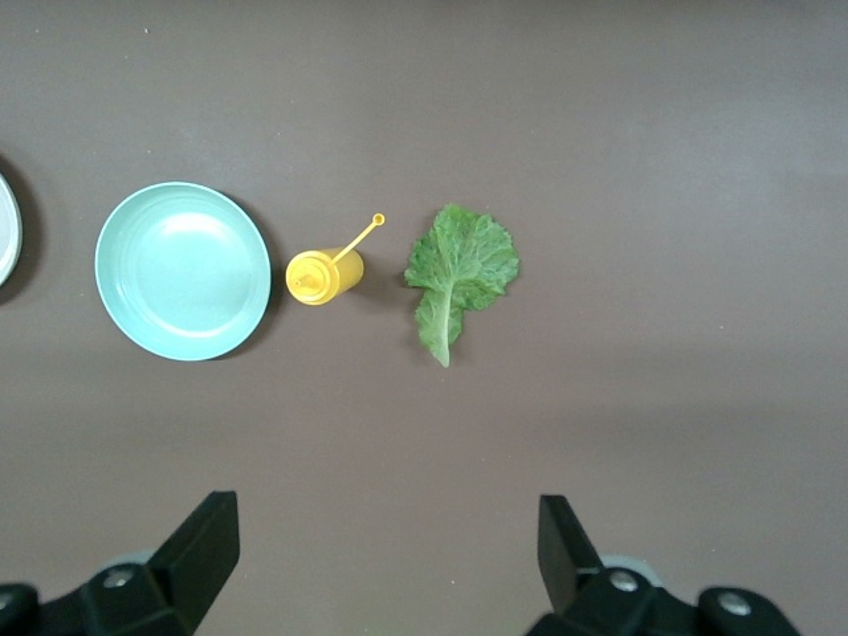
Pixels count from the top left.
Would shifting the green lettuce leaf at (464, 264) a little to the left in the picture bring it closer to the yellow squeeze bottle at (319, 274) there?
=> yes
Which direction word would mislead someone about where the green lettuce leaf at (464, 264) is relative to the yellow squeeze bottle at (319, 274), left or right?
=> left
